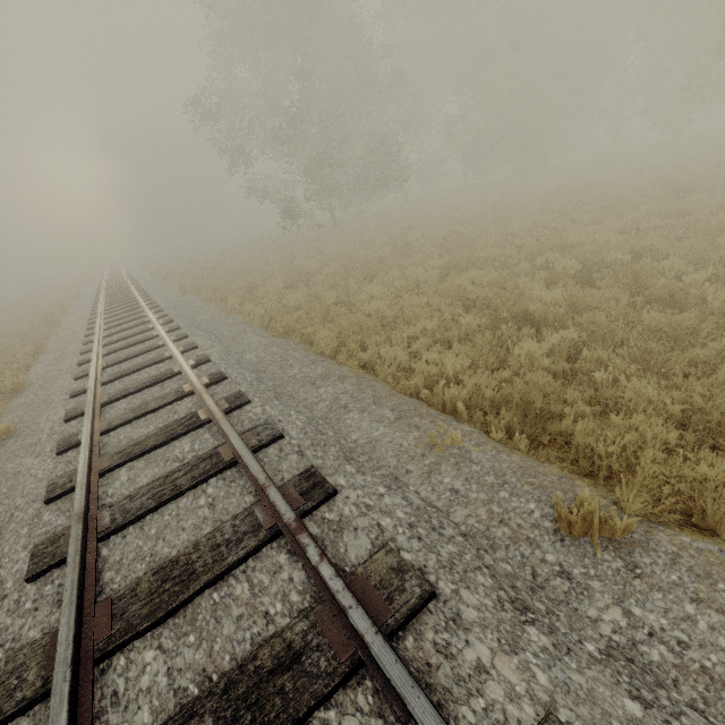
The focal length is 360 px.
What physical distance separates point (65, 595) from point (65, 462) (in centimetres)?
287

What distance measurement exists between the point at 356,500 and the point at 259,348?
202 inches

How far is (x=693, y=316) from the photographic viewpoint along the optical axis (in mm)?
5297

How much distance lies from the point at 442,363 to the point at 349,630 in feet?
14.2

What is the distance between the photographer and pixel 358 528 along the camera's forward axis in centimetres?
288

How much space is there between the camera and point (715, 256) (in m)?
6.74

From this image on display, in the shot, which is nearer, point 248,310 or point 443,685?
point 443,685

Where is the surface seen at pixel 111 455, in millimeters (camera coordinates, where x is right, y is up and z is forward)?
(-3212, -1196, 4641)

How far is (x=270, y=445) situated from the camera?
4156 mm

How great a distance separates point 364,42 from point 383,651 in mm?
32580

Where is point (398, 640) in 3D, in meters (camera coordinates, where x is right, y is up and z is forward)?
(0.21, -1.63, 2.13)

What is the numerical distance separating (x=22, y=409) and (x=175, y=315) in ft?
16.5

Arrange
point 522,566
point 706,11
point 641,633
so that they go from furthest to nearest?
point 706,11 > point 522,566 > point 641,633

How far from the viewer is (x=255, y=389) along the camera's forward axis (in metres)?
5.59

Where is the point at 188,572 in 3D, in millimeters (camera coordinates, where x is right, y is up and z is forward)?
(-1346, -1627, 2807)

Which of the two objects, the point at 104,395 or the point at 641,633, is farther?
the point at 104,395

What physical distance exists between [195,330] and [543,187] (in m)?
22.4

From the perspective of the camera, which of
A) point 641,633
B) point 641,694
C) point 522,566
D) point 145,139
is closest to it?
point 641,694

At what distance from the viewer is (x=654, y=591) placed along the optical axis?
219 centimetres

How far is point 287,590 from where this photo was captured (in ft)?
8.39

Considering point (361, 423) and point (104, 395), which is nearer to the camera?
point (361, 423)

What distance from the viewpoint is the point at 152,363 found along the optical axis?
7.68 metres

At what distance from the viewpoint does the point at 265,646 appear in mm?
2209
